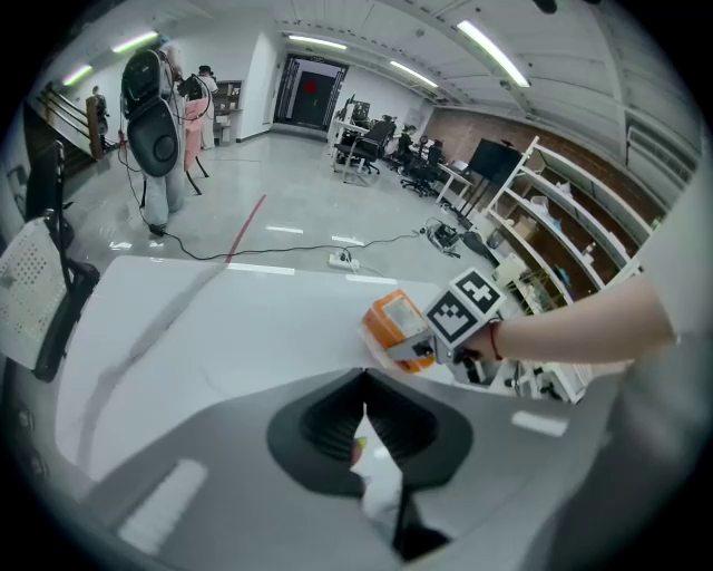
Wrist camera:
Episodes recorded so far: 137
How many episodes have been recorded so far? 137 episodes
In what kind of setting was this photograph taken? An indoor workspace or laboratory
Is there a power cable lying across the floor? Yes, a dark cable runs across the floor.
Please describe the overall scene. The view shows a bright indoor workspace with a pale table in the foreground and a dark gripper at the lower edge. An arm reaches in from the right, holding a device fitted with black-and-white square markers beside an orange and white item. Office chairs, desks, shelving and other people are visible in the background.
distance from camera to the packet near x=394, y=330? 0.29m
